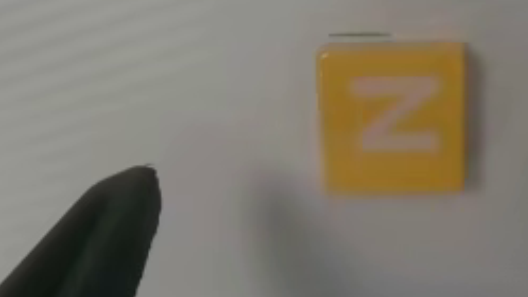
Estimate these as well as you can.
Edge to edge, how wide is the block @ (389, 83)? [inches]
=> 1.1 inches.
